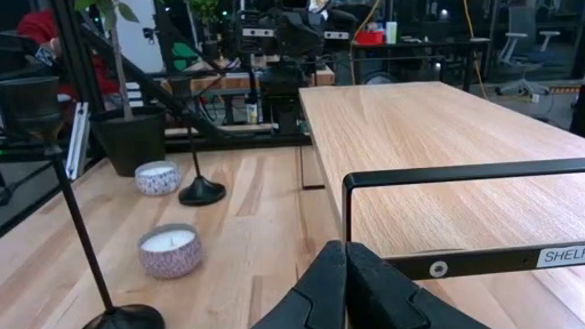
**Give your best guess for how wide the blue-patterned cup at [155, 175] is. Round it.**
About 6 cm

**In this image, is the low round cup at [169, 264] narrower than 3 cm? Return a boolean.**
False

